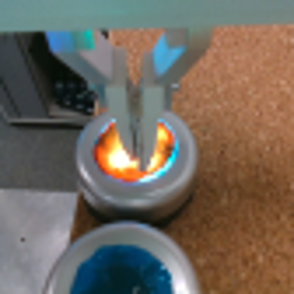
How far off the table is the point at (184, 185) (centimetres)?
It's 3.3cm up.
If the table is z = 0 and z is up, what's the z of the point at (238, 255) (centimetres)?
Its height is 0.0cm.
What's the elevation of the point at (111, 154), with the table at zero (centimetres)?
Its height is 4.1cm.
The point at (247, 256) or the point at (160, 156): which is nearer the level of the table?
The point at (247, 256) is lower.
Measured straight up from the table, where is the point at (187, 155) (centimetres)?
Its height is 3.7cm.
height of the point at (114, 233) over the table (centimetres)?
It's 3.9cm up.
